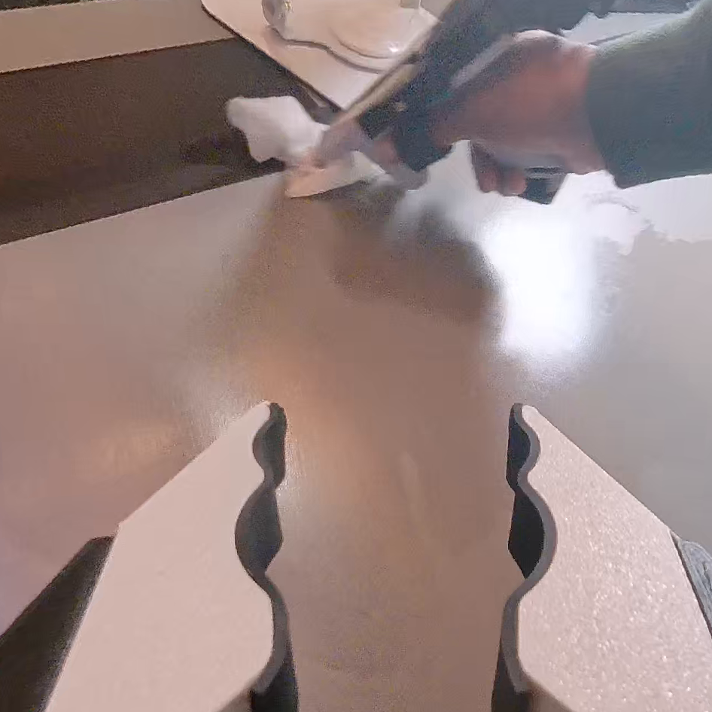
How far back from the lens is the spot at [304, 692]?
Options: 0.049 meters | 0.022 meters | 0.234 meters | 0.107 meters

0.234 meters

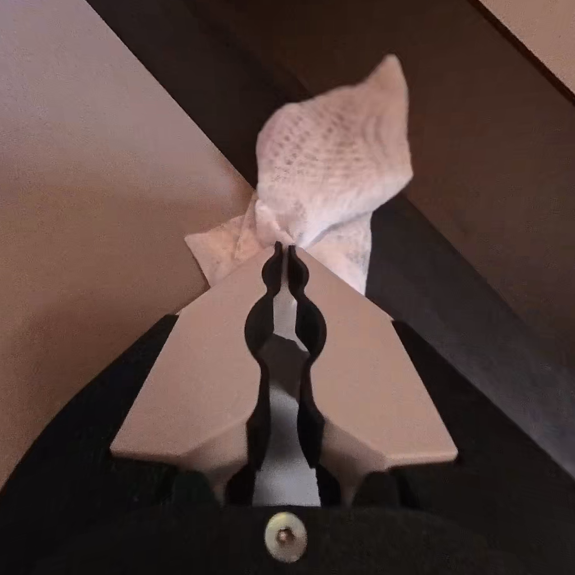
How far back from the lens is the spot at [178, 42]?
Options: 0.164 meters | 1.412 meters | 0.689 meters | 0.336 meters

0.164 meters

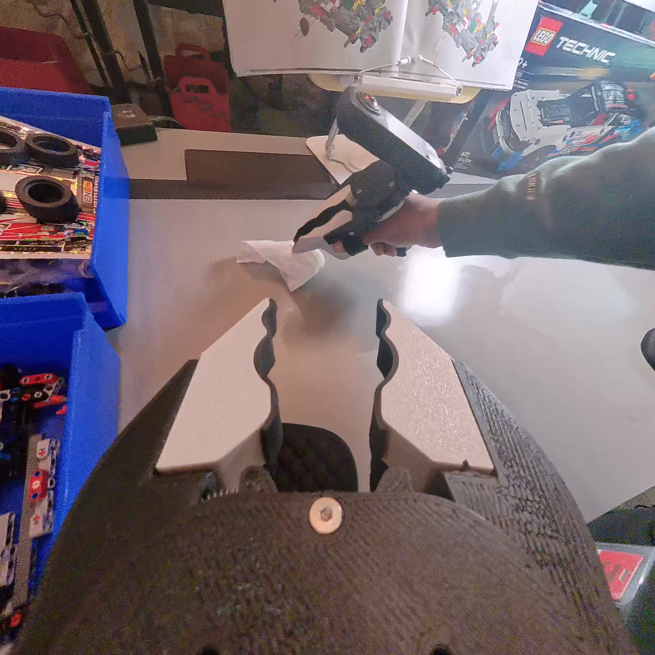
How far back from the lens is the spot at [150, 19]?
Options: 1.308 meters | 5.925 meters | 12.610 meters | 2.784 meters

1.308 meters

